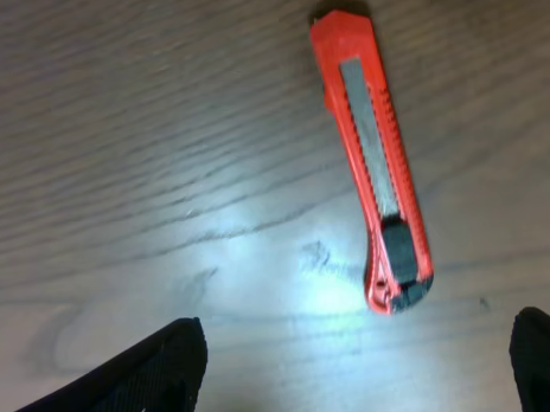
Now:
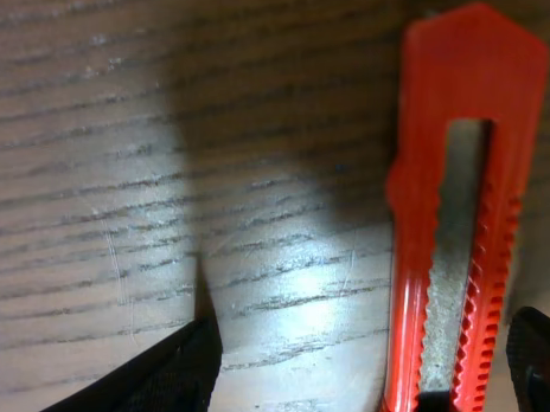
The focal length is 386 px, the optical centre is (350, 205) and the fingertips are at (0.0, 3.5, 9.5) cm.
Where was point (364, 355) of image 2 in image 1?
[342, 206]
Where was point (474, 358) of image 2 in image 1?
[400, 183]
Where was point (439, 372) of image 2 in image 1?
[388, 201]
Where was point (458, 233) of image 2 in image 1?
[365, 115]
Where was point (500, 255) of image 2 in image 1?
[388, 121]
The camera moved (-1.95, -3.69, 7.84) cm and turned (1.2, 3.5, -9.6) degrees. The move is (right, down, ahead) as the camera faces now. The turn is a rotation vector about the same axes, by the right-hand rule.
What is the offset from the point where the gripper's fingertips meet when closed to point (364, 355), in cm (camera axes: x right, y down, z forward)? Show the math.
In image 1: (342, 206)
Lens distortion: small
Corrected for the turn = (342, 206) rotated by (-1.2, -3.5, 9.6) degrees = (318, 211)
Disparity in y = 211 - 355 = -144 px
Pixels from centre = 211 - 205 = 6 px
Depth = (focal length × move down - pixels from centre × move ahead) / disparity = (386 × (-3.69) - 6 × 7.84) / (-144) = (-1424.34 - 47.04) / (-144) = -1471.38 / (-144) = 10.2 cm
Right of the camera = (x - centre x) × depth / focal length = (364 - 350) × 10.2 / 386 = 0.4 cm
Down from the camera = (y - centre y) × depth / focal length = (355 - 205) × 10.2 / 386 = 4.0 cm
Offset = (right, down, depth) - fingertips = (0.4, 4.0, 10.2) - (0.0, 3.5, 9.5) = (0.4, 0.5, 0.7) cm
Would closing now pinch that exact spot? yes
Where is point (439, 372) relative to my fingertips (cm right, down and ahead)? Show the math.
In image 1: (388, 201)
Lens distortion: small
Corrected for the turn = (388, 201) rotated by (-1.2, -3.5, 9.6) degrees = (364, 213)
Disparity in y = 213 - 372 = -159 px
Pixels from centre = 213 - 205 = 8 px
Depth = (focal length × move down - pixels from centre × move ahead) / disparity = (386 × (-3.69) - 8 × 7.84) / (-159) = (-1424.34 - 62.72) / (-159) = -1487.06 / (-159) = 9.4 cm
Right of the camera = (x - centre x) × depth / focal length = (439 - 350) × 9.4 / 386 = 2.2 cm
Down from the camera = (y - centre y) × depth / focal length = (372 - 205) × 9.4 / 386 = 4.1 cm
Offset = (right, down, depth) - fingertips = (2.2, 4.1, 9.4) - (0.0, 3.5, 9.5) = (2.2, 0.6, -0.1) cm
Would closing now pinch that exact spot? maybe
